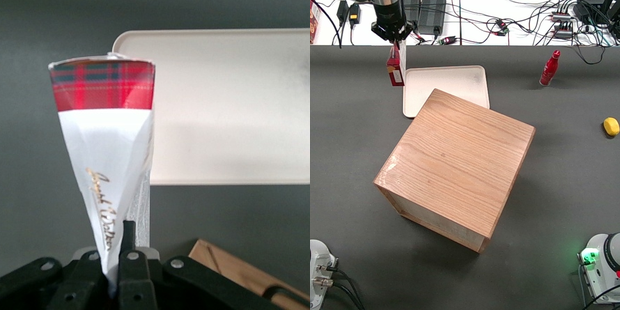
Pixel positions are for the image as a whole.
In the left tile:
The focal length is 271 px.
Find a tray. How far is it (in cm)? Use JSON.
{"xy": [240, 108], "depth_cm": 46.9}
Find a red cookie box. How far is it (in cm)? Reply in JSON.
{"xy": [104, 143], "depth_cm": 11.2}
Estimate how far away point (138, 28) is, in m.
0.46
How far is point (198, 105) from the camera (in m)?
0.47
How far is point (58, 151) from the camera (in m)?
0.49
